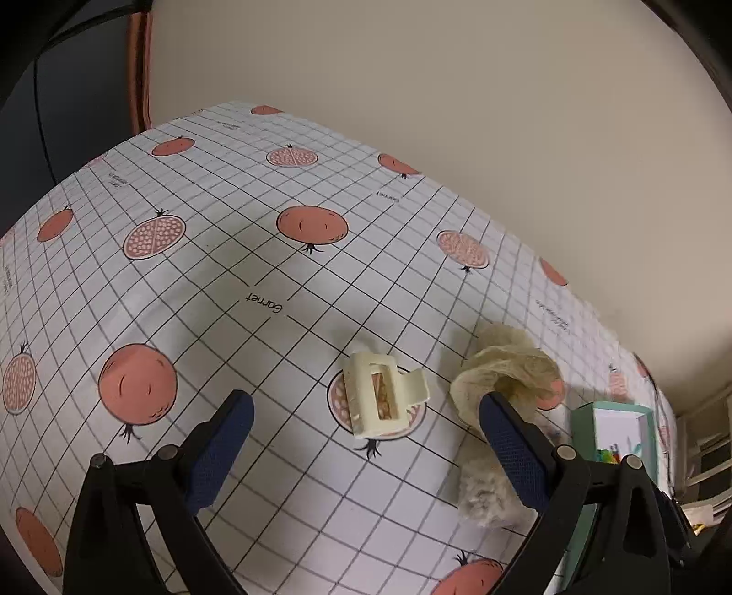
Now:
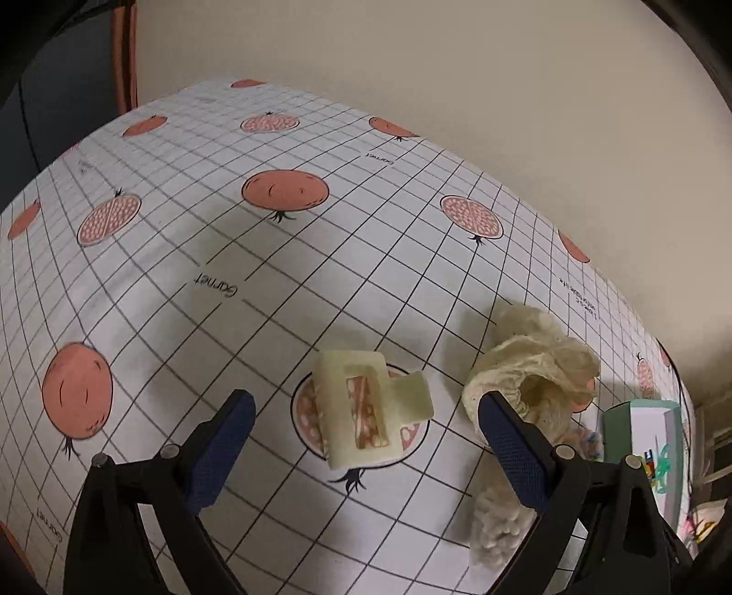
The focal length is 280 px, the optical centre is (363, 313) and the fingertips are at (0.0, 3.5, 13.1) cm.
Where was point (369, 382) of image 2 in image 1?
[384, 378]
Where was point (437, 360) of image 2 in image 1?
[431, 364]
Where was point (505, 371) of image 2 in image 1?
[483, 373]
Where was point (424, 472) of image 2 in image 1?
[423, 445]
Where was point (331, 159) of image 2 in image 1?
[347, 197]
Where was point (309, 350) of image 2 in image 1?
[340, 354]
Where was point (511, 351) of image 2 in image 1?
[488, 358]
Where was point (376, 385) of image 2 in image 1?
[390, 379]
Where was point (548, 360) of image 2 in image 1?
[515, 364]
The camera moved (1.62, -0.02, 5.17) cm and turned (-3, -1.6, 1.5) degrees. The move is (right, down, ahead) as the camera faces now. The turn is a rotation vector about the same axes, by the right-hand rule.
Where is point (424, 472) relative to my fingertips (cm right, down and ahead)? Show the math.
Match in image 1: (423, 445)
Lens distortion: too large to triangulate
Depth by eye ≈ 11.9 cm
Right of the camera ≈ 3.0 cm
Down from the camera ≈ 7.8 cm
Offset = (right, down, depth) - fingertips = (3.0, 7.8, 11.9) - (0.0, 3.5, 13.1) = (3.0, 4.3, -1.2) cm
Between the fingers? no
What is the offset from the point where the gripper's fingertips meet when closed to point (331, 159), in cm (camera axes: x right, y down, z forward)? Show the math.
Match in image 1: (347, 197)
Lens distortion: too large to triangulate
Depth by eye ≈ 22.2 cm
Right of the camera ≈ -2.9 cm
Down from the camera ≈ -13.8 cm
Offset = (right, down, depth) - fingertips = (-2.9, -13.8, 22.2) - (0.0, 3.5, 13.1) = (-2.9, -17.3, 9.1) cm
Between the fingers? no
